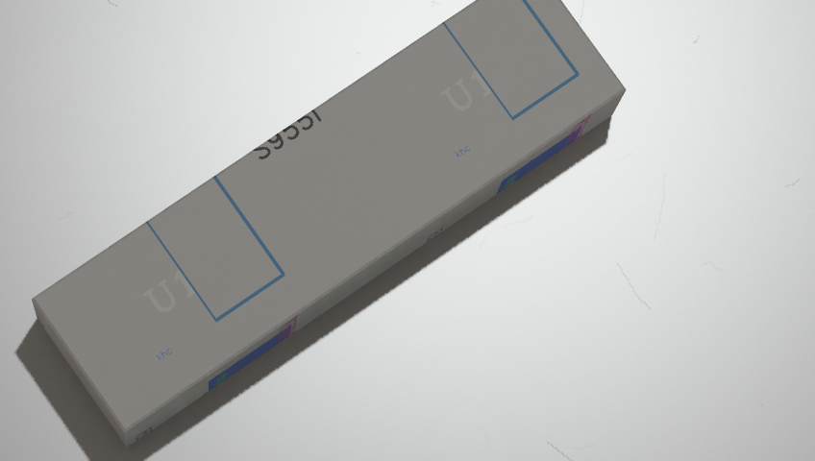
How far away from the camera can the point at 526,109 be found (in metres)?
1.02

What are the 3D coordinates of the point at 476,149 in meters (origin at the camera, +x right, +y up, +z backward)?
(0.021, 0.025, -1.013)

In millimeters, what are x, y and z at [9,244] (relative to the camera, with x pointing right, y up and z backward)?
(-124, -4, -1035)

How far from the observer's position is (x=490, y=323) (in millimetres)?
1040

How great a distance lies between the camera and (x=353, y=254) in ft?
3.29

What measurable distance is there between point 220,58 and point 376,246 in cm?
9.0

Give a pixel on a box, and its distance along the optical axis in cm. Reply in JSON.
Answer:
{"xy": [325, 206], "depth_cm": 100.6}

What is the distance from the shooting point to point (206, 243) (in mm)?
1002

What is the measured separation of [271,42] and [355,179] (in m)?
0.07

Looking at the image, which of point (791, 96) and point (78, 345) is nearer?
point (78, 345)

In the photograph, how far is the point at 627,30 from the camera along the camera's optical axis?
1061mm

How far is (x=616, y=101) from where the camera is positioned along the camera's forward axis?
3.379 ft

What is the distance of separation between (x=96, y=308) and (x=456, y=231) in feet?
0.40

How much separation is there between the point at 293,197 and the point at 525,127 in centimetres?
7.4

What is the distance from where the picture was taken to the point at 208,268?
3.283 feet

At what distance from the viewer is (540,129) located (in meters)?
1.01
